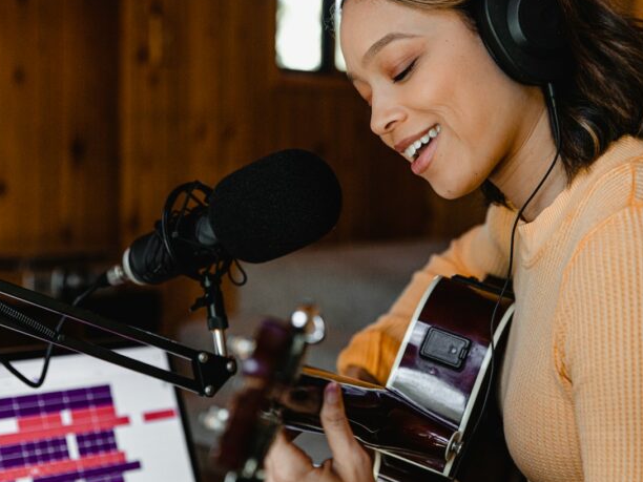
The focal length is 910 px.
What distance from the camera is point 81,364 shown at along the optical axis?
1258 millimetres

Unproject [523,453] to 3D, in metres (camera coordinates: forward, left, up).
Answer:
(1.00, -0.22, -0.23)

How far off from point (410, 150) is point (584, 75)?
22cm

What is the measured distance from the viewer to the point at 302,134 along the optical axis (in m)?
3.98

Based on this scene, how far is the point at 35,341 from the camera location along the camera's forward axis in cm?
245

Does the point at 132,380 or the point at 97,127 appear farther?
the point at 97,127

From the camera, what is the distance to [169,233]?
0.81 m

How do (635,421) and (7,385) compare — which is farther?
(7,385)

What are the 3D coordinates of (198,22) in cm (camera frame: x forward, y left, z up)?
(354, 48, 85)

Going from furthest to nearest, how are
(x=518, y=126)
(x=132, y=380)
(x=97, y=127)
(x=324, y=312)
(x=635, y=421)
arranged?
(x=97, y=127)
(x=324, y=312)
(x=132, y=380)
(x=518, y=126)
(x=635, y=421)

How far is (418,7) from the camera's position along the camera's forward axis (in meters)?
1.01

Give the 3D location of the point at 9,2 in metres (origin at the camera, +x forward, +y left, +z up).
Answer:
(3.03, 1.04, 0.79)

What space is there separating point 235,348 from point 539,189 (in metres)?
0.60

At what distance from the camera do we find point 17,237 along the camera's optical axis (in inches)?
123

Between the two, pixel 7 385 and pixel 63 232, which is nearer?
pixel 7 385

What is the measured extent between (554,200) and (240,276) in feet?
6.59

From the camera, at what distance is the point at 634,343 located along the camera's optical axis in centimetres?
79

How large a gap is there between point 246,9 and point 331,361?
6.26ft

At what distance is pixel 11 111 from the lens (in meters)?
3.07

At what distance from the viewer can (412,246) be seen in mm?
3347

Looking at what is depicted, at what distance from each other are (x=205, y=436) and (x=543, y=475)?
43.3 inches

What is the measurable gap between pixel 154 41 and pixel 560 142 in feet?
8.50

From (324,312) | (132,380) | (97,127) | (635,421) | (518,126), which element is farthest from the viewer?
(97,127)
